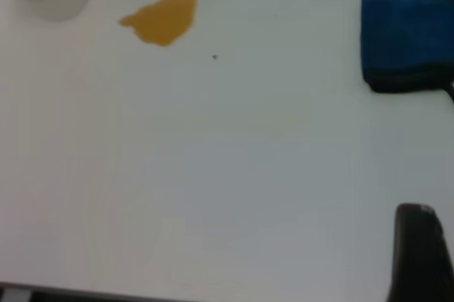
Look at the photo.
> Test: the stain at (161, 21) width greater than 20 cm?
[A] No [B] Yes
A
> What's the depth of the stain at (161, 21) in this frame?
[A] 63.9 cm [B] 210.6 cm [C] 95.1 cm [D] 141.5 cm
A
